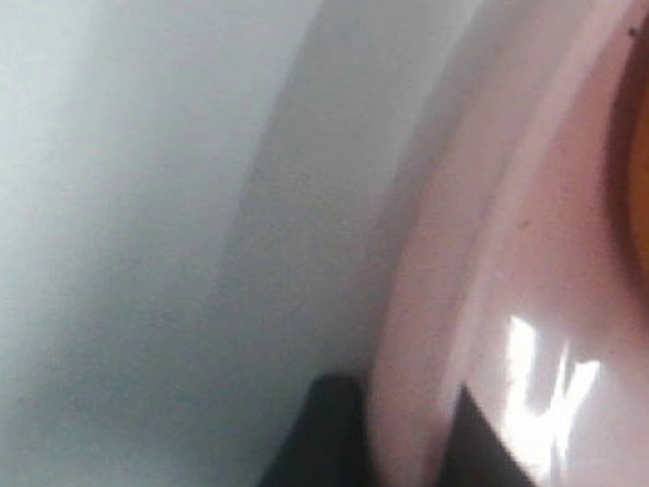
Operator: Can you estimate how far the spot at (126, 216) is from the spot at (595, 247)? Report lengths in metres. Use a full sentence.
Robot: Going straight from the spot at (595, 247) to the spot at (126, 216) covers 0.066 metres.
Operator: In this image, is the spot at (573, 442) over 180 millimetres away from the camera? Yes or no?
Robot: no
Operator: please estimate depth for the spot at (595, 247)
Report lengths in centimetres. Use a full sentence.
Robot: Seen from the camera, the spot at (595, 247) lies at a depth of 13.0 centimetres.
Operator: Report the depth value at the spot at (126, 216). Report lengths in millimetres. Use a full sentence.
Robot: The camera sees the spot at (126, 216) at a depth of 109 millimetres.
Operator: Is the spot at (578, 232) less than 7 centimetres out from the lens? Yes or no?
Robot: no
